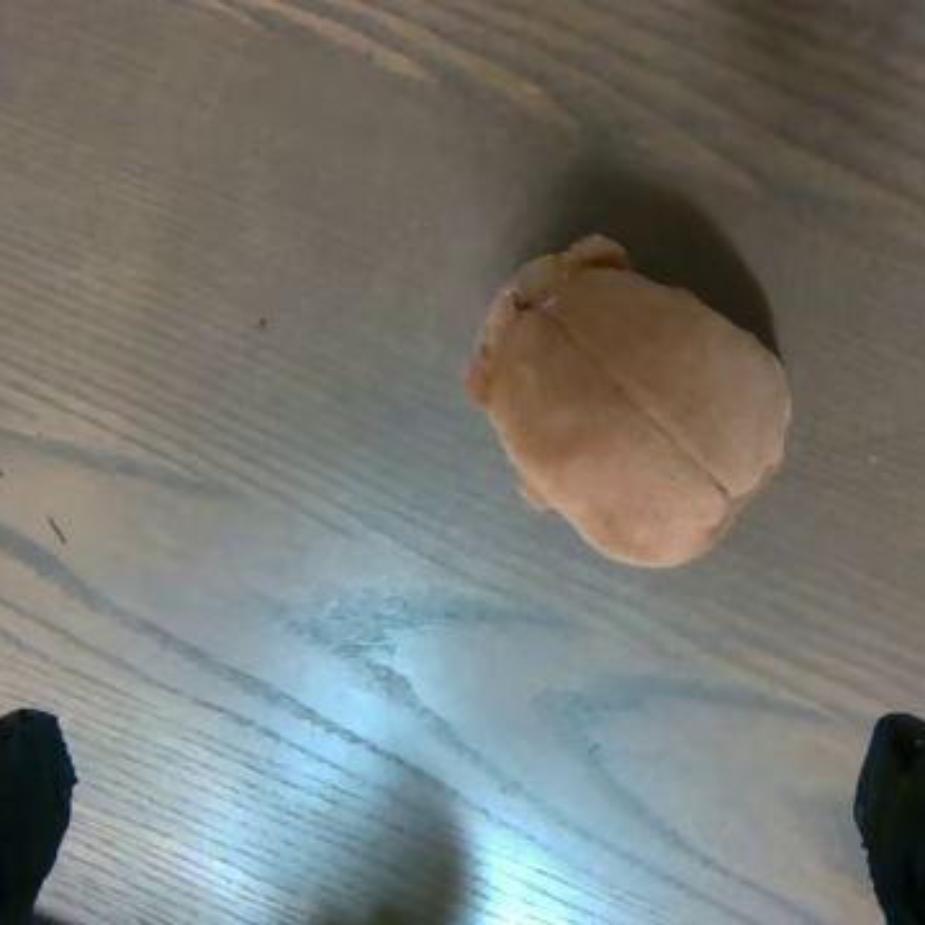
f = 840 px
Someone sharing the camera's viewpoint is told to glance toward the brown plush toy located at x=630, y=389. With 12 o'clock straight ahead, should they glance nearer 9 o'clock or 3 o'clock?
3 o'clock

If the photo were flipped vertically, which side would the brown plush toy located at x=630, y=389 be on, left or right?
Right

